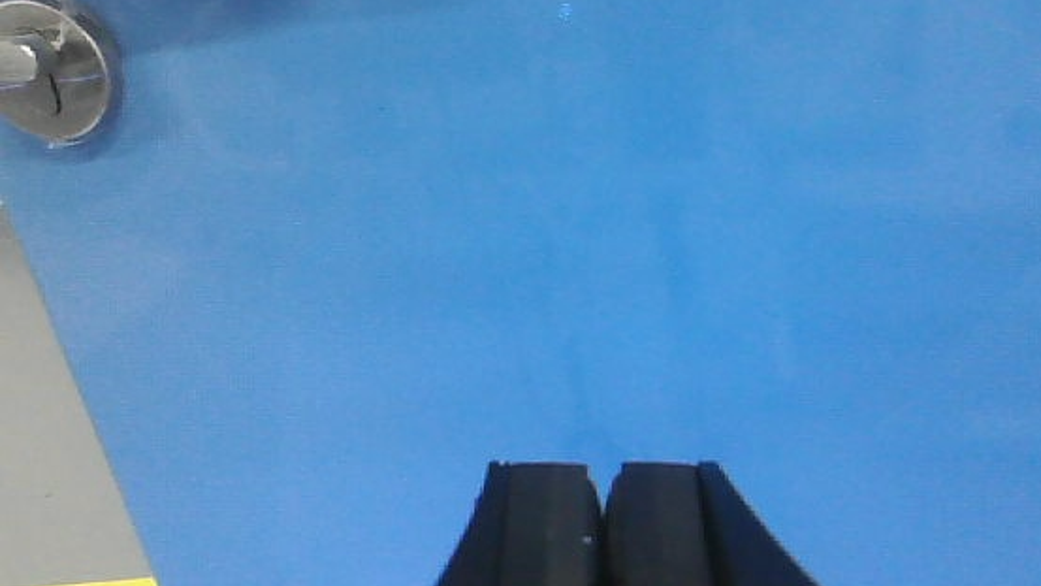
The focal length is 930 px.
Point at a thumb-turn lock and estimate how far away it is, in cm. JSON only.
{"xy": [55, 72], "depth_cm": 35.5}
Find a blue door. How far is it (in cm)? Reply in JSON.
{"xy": [716, 202], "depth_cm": 36.4}
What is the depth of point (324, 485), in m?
0.446
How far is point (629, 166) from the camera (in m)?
0.360
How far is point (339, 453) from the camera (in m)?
0.437
